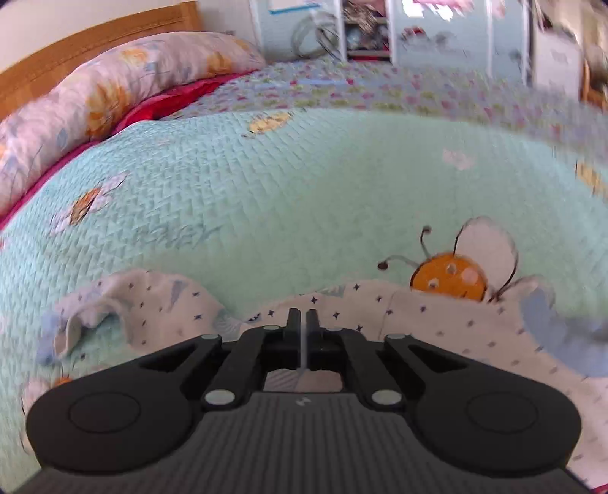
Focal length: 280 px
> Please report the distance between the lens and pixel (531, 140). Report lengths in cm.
About 35.0 cm
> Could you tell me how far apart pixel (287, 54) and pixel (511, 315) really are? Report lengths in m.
About 2.367 m
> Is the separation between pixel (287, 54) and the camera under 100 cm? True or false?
False
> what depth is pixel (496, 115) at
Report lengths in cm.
About 44.0 cm
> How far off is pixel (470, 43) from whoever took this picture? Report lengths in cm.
About 126.4 cm
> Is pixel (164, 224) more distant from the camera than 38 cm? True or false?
False
